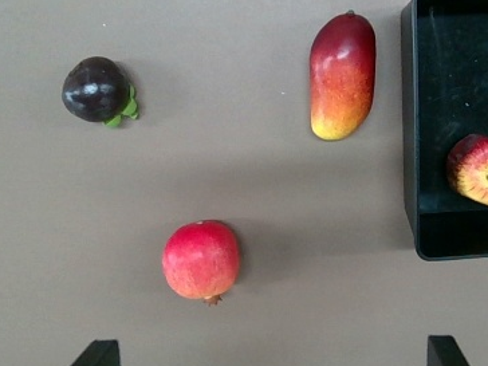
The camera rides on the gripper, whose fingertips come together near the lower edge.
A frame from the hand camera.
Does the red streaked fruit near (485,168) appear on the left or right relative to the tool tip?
Right.
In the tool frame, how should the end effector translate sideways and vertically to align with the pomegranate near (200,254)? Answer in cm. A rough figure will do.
Left by 10 centimetres; down by 6 centimetres.
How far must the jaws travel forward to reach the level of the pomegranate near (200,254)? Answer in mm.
About 335 millimetres.
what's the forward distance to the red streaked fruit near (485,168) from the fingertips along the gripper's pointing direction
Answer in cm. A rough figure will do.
About 33 centimetres.
